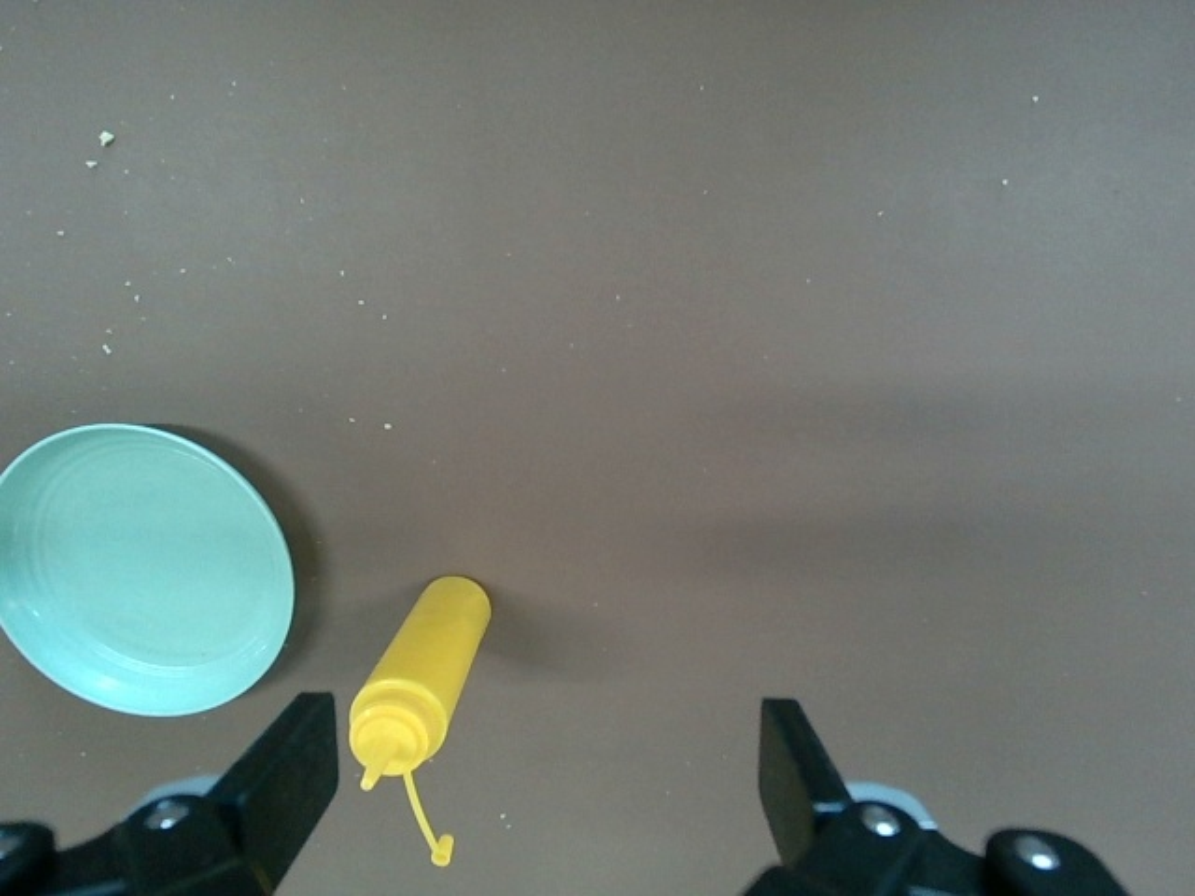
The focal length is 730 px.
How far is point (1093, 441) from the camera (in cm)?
44.6
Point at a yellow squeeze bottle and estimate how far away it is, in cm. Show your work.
Location: (426, 676)
Opposite edges: (352, 705), (450, 721)
Span in pixels = √((450 − 352)² + (721 − 705)²) = 99 px
True span ≈ 4.8 cm
Depth = focal length × true span / span in pixels = 730 × 4.8 / 99 = 35.4 cm
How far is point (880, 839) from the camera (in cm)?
9.9
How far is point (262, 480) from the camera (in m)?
0.461
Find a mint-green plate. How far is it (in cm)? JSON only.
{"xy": [140, 570], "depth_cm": 47.3}
